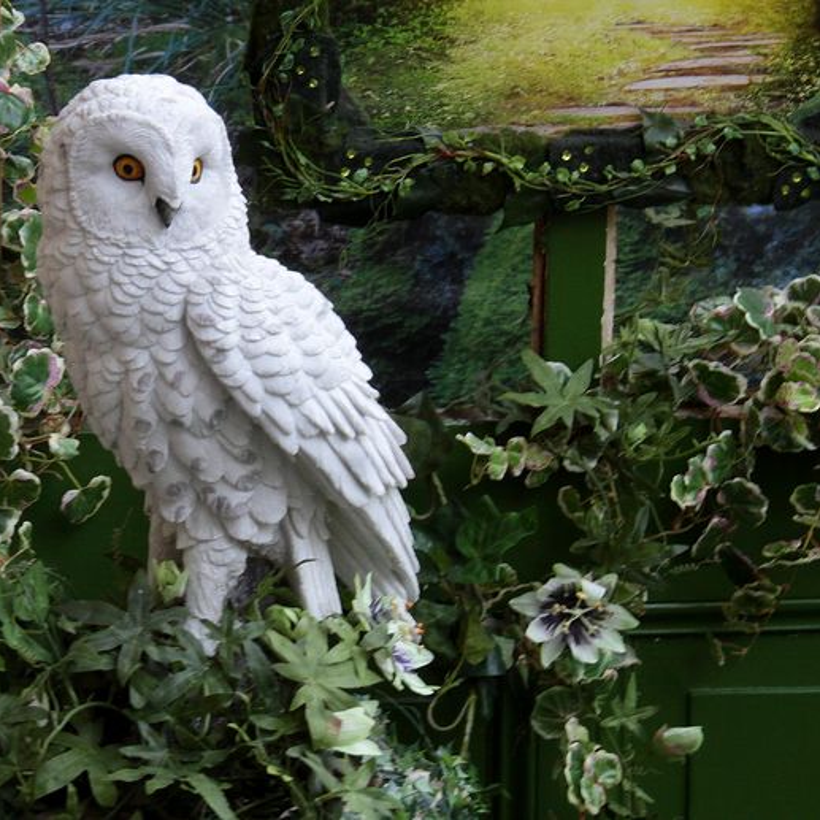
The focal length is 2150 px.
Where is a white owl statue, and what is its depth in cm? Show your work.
Position in the image: (214, 360)
Opposite edges: (76, 99), (338, 613)
Span in the image = sqrt((338 - 76)**2 + (613 - 99)**2) = 577 px
True span ~ 37.1 cm
Depth = focal length * true span / span in the image = 2150 * 37.1 / 577 = 138.2 cm
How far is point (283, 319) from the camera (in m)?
1.391
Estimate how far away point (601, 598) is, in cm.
160.2
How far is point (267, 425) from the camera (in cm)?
138.6
